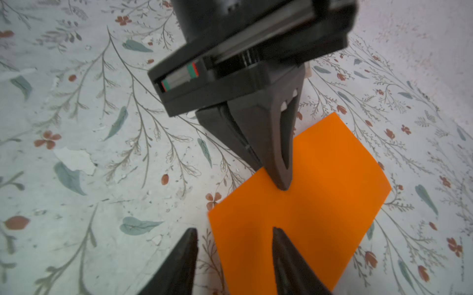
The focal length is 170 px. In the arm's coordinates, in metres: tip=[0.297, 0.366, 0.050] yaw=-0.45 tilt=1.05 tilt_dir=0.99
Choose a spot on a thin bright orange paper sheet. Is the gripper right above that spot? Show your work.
Thin bright orange paper sheet: pixel (326, 210)
Where the gripper would land: (228, 239)
Gap right in the picture ≈ 0.079 m
Gap up in the picture ≈ 0.019 m
Picture right, in the arm's axes = (cos(yaw), sin(yaw)) = (cos(-0.45), sin(-0.45)) = (0.900, -0.435)
Picture up, in the arm's axes = (-sin(yaw), cos(yaw)) = (0.435, 0.900)
Move = gap right · picture right + gap up · picture up = 0.079 · (0.900, -0.435) + 0.019 · (0.435, 0.900) = (0.079, -0.017) m
New position = tip + move = (0.297, 0.366) + (0.079, -0.017) = (0.376, 0.349) m
Distance to move = √(0.079² + (-0.017)²) = 0.081 m
Lined up (within 0.02 m)? 0.081 ≥ 0.02, so no
